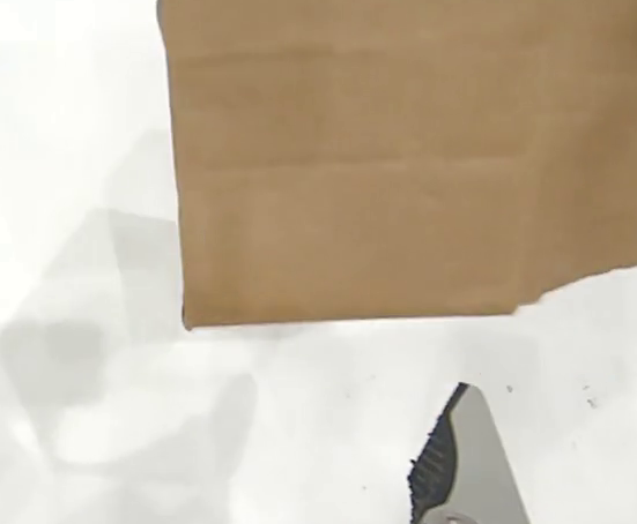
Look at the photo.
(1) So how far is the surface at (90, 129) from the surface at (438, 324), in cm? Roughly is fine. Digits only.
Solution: 20
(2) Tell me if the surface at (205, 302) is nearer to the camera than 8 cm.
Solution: No
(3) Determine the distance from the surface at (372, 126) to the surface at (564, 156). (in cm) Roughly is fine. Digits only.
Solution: 4
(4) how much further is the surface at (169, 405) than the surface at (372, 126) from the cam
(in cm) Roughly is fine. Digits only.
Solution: 10
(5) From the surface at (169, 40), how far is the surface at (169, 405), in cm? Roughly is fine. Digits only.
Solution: 15
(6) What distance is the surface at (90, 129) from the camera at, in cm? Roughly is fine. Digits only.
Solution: 26
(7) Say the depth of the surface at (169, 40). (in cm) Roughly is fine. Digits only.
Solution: 12
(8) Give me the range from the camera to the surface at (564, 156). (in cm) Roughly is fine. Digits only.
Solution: 14
